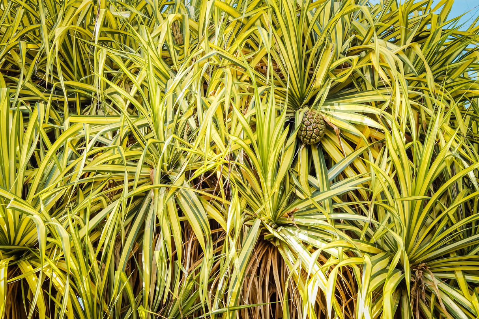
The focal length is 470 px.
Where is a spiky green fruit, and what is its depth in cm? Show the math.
Position in the image: (311, 127)
Edge pixels: (308, 144), (315, 111)
Apparent size = sqrt((315 - 308)^2 + (144 - 111)^2) = 34 px
Physical size ≈ 18.0 cm
Distance = focal length * physical size / apparent size = 470 * 18.0 / 34 = 248.8 cm
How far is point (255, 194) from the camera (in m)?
2.422
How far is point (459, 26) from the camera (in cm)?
288.0
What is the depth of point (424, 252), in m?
2.196
